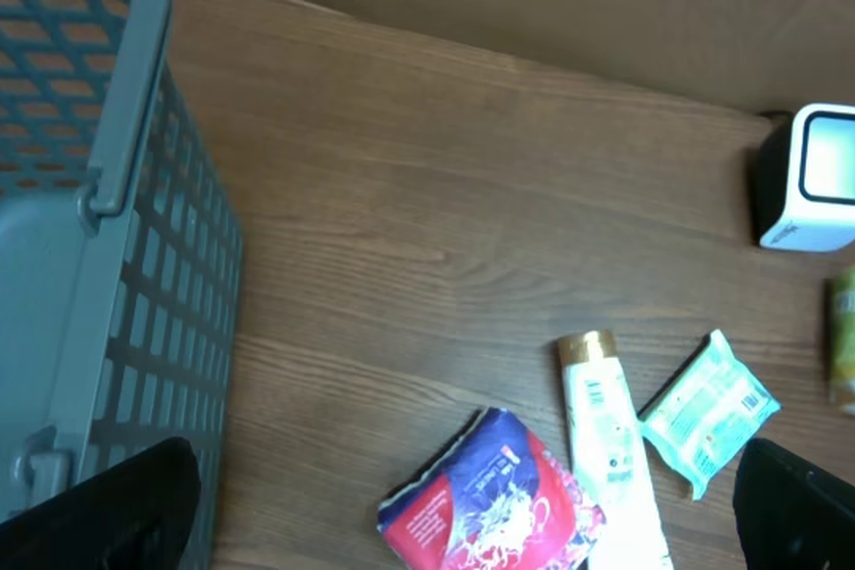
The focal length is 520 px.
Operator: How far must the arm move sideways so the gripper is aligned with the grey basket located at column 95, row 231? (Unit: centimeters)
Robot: My estimate is 14.2 cm left.
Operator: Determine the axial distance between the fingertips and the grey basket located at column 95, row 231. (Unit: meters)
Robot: Approx. 0.118 m.
